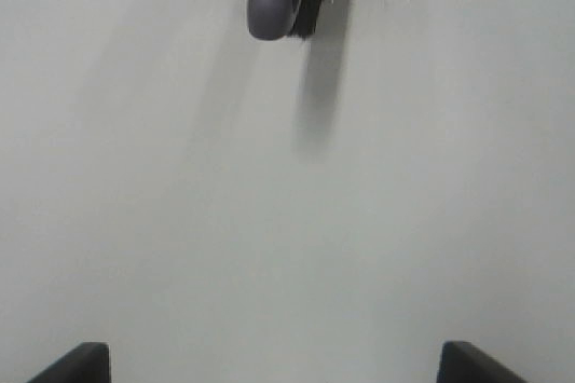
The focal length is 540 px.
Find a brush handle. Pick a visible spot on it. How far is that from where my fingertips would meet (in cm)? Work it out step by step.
Where the fingertips would meet: at (274, 380), depth ≈ 12.0 cm
Brush handle: at (271, 18), depth ≈ 30.2 cm
Ahead = object depth − fingertip depth = 30.2 − 12.0 = 18.2 cm
Right of the fingertips ≈ -0.1 cm
Down from the fingertips ≈ -15.5 cm
Straight-line distance = √(ahead² + right² + down²) = √(18.2² + (-0.1)² + (-15.5)²) = 23.9 cm
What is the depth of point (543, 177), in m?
0.409
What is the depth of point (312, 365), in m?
0.332
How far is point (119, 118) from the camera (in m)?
0.418
